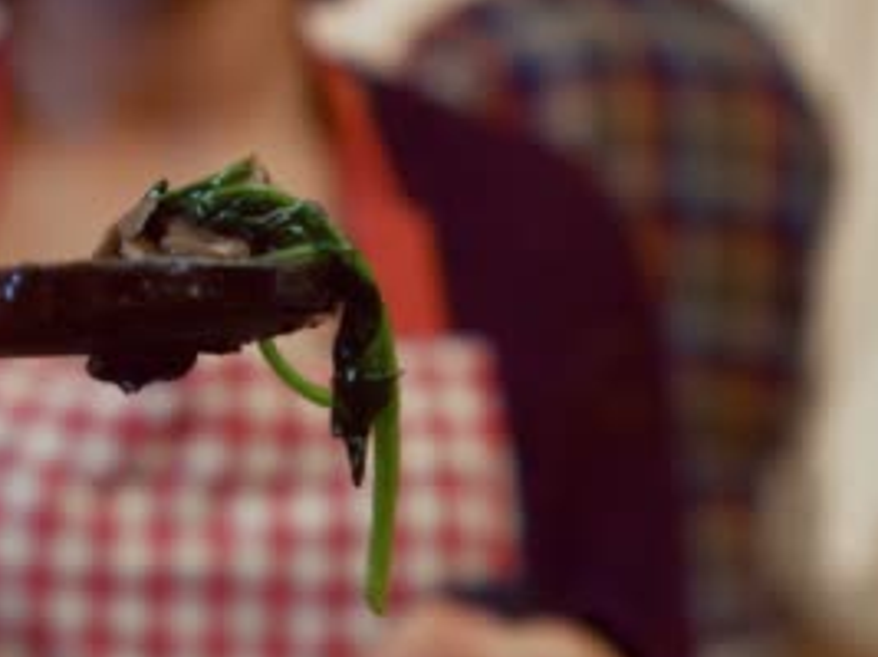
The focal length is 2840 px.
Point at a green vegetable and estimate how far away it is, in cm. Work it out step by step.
Pixel: (353, 339)
Edge pixels: (238, 162), (386, 606)
Apparent size = √((386 − 238)² + (606 − 162)²) = 468 px
True size ≈ 10.3 cm
Distance from the camera = focal length × true size / apparent size = 2840 × 10.3 / 468 = 62.5 cm
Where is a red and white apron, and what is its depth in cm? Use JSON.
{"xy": [123, 537], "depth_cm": 104.4}
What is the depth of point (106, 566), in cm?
104.4
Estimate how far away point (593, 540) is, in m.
1.06
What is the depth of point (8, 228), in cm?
106.6
